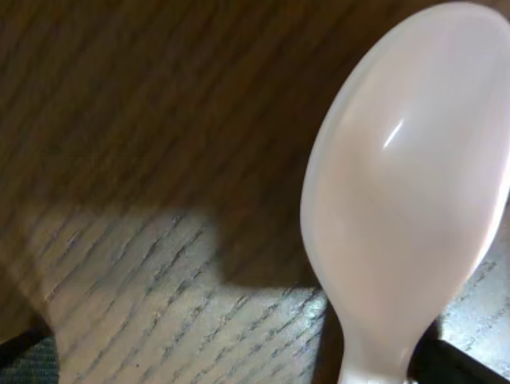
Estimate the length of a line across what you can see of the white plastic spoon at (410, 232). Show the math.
Real span ≈ 3.3 cm
Edge pixels: (302, 202), (483, 253)
Apparent span = √((483 − 302)² + (253 − 202)²) = 188 px
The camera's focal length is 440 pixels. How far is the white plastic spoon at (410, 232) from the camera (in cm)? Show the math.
Depth = focal length × real span / apparent span = 440 × 3.3 / 188 = 7.7 cm
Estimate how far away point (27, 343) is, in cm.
8.6
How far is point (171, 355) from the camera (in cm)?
9.4
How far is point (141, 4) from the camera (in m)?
0.067
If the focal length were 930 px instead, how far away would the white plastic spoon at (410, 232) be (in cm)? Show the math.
Depth = focal length × real span / apparent span = 930 × 3.3 / 188 = 16.3 cm
